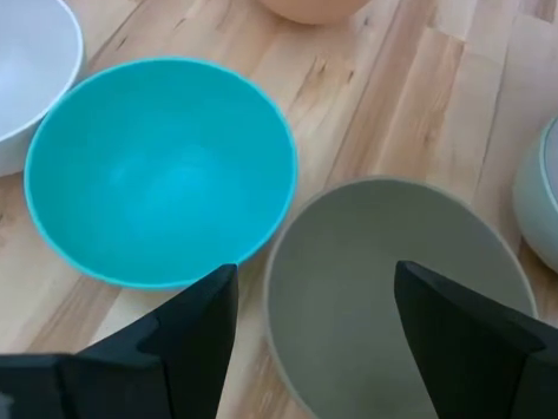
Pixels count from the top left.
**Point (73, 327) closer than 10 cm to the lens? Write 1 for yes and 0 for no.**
0

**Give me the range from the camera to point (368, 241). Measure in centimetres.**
approximately 26.1 cm

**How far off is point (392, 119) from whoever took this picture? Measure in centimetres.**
approximately 34.4 cm

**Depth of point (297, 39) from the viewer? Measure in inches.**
approximately 14.6 in

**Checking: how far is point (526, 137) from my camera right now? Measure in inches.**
approximately 13.9 in

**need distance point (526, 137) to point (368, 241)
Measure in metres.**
approximately 0.213 m

